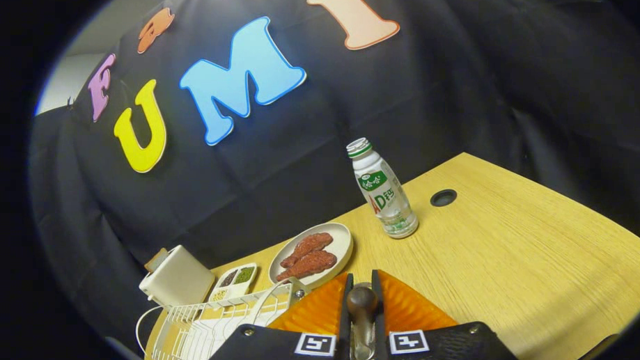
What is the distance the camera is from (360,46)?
0.49 m

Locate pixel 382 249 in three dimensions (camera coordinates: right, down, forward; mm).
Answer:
(102, 135, 356)

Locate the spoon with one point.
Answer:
(361, 324)

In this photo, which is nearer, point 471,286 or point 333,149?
point 471,286

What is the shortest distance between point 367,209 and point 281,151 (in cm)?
27.8

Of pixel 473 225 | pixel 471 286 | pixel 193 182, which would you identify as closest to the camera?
pixel 471 286

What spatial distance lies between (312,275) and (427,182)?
1.089 feet

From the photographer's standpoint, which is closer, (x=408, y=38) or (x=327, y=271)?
(x=327, y=271)

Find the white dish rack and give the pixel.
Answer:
(203, 334)

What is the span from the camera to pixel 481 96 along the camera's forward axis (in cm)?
48.3

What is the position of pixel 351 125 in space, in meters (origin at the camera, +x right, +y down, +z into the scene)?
(0.074, -0.154, 0.545)

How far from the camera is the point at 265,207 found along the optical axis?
0.63 metres

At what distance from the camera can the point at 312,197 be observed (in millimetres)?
608

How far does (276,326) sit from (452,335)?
0.07m

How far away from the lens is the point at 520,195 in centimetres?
25.4

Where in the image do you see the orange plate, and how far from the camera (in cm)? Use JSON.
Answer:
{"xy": [322, 310], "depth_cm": 9.5}

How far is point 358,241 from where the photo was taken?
42.1cm

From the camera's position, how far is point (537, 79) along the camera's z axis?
1.060 feet

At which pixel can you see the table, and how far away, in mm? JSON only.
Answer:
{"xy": [523, 257], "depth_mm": 169}

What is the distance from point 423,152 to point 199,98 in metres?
0.67

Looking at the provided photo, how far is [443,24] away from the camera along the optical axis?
0.43 meters
